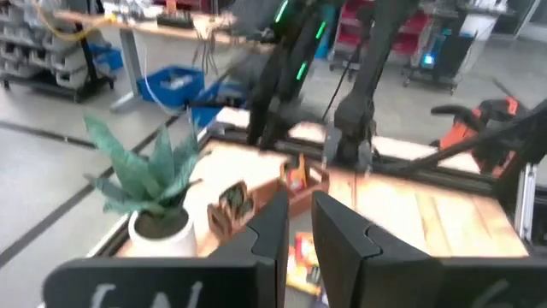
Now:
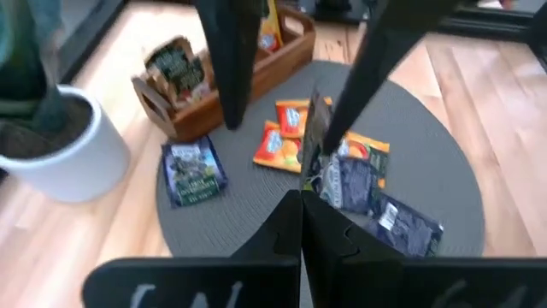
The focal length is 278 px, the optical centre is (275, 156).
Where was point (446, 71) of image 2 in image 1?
[428, 214]
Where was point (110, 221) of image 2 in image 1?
hidden
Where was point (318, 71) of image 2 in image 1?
hidden
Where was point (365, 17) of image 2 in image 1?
[368, 168]
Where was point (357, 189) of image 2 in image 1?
hidden
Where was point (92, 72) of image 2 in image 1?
hidden
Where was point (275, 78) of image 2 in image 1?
[299, 207]
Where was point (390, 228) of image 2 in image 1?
out of view
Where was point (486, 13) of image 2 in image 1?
[461, 173]
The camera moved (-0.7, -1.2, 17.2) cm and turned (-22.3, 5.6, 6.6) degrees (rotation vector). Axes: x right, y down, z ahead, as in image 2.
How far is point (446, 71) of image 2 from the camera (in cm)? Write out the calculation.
Match in image 1: (428, 214)
Lens distortion: small
Without the rotation = (428, 214) rotated by (22.3, -5.6, -6.6) degrees = (394, 89)
Disparity in x = 394 − 446 = -52 px
Pixels from centre = 394 − 275 = 119 px
Depth = (focal length × move right − pixels from centre × move ahead) ÷ disparity = (278 × (-0.7) − 119 × 17.2) ÷ (-52) = (-194.6 − 2046.8) ÷ (-52) = -2241.4 ÷ (-52) = 43.1 cm
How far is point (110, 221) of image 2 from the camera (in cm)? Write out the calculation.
Match in image 1: hidden, so can't triangulate
Depth by eye ≈ 27.7 cm
